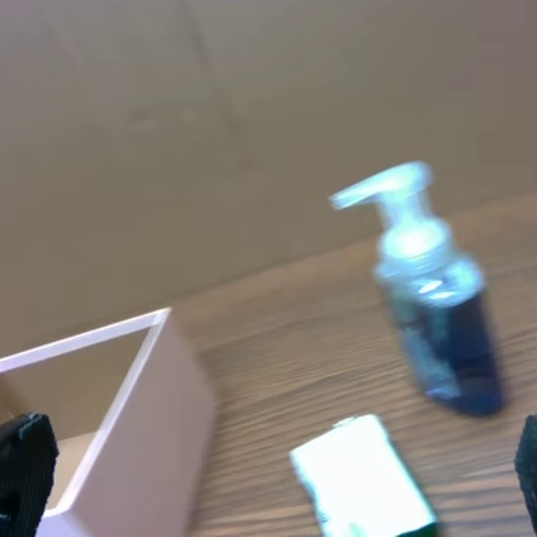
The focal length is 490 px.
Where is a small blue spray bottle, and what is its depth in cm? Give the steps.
Position in the image: (429, 276)
Endpoints: (375, 174), (491, 412)
Size in pixels = sqrt((491 - 375)^2 + (412 - 174)^2) = 265 px
Actual size ≈ 17.0 cm
Distance from the camera = focal length * actual size / size in pixels = 490 * 17.0 / 265 = 31.4 cm
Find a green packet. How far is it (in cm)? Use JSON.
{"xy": [355, 479], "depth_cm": 27.5}
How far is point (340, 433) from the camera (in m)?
0.311
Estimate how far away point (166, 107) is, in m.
0.572
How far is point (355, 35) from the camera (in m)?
0.517
